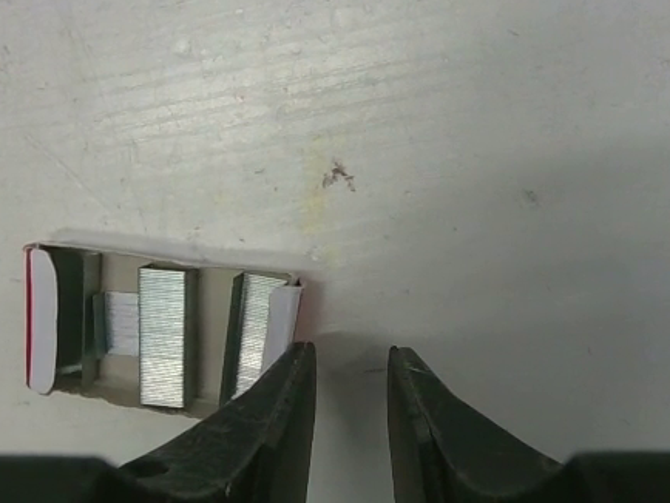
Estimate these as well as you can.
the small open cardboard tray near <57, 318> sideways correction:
7.4 cm left
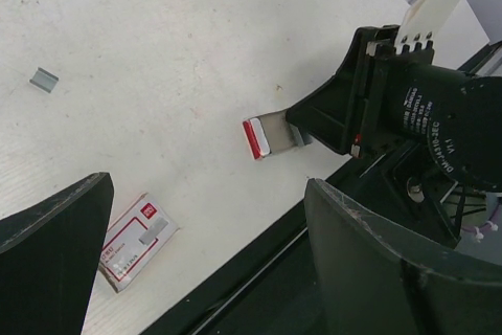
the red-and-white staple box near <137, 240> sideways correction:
5.9 cm left
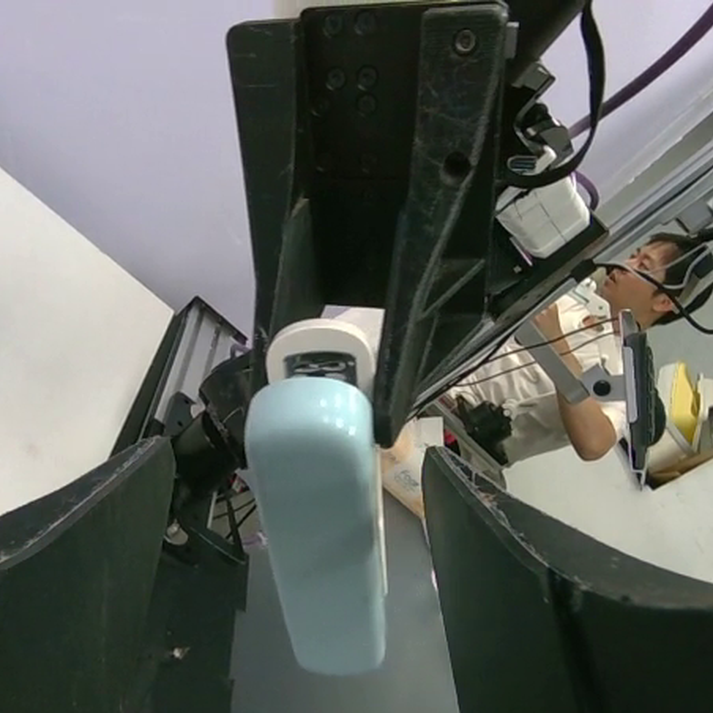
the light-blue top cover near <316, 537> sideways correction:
0.5 cm right
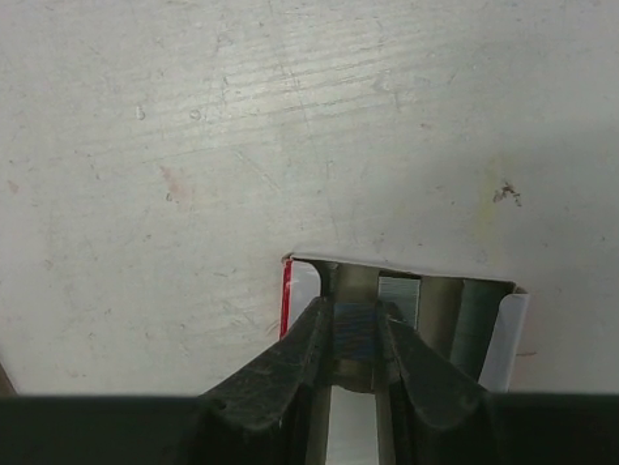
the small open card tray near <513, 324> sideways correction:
4.7 cm right
